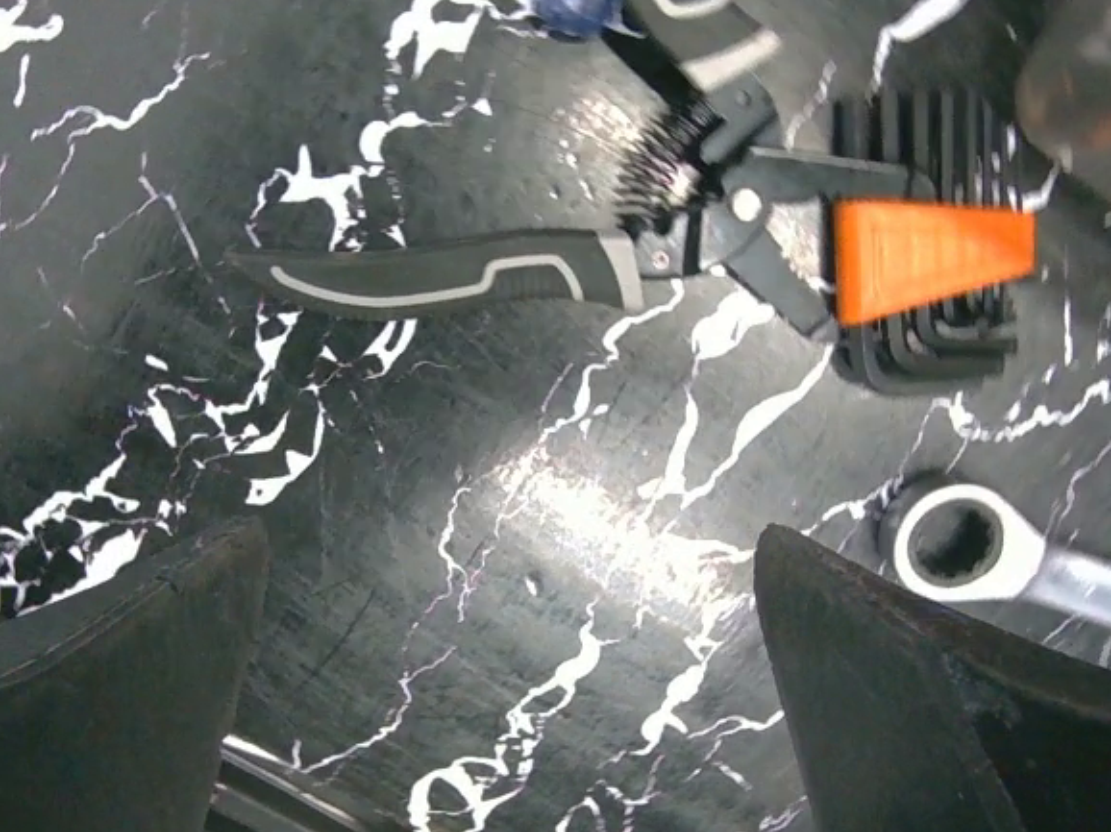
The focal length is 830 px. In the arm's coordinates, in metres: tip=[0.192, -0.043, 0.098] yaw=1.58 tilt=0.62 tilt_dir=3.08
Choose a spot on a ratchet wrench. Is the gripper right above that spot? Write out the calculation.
Ratchet wrench: at (967, 552)
Going straight down, the gripper lands at: (493, 431)
Offset right in the picture ≈ 0.141 m
Offset up in the picture ≈ -0.038 m
Picture right, in the arm's axes = (cos(yaw), sin(yaw)) = (cos(1.58), sin(1.58)) = (-0.009, 1.000)
Picture up, in the arm's axes = (-sin(yaw), cos(yaw)) = (-1.000, -0.009)
Move = offset right · picture right + offset up · picture up = 0.141 · (-0.009, 1.000) + (-0.038) · (-1.000, -0.009) = (0.037, 0.141) m
New position = tip + move = (0.192, -0.043) + (0.037, 0.141) = (0.229, 0.098) m
Distance to move = √(0.037² + 0.141²) = 0.146 m
Lined up (within 0.02 m)? 0.146 ≥ 0.02, so no
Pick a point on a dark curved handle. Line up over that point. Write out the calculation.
Dark curved handle: at (464, 273)
Going straight down, the gripper lands at: (493, 431)
Offset right in the picture ≈ -0.008 m
Offset up in the picture ≈ 0.043 m
Picture right, in the arm's axes = (cos(yaw), sin(yaw)) = (cos(1.58), sin(1.58)) = (-0.009, 1.000)
Picture up, in the arm's axes = (-sin(yaw), cos(yaw)) = (-1.000, -0.009)
Move = offset right · picture right + offset up · picture up = -0.008 · (-0.009, 1.000) + 0.043 · (-1.000, -0.009) = (-0.043, -0.008) m
New position = tip + move = (0.192, -0.043) + (-0.043, -0.008) = (0.149, -0.051) m
Distance to move = √((-0.043)² + (-0.008)²) = 0.044 m
Lined up to begin with (within 0.02 m)? 0.044 ≥ 0.02, so no
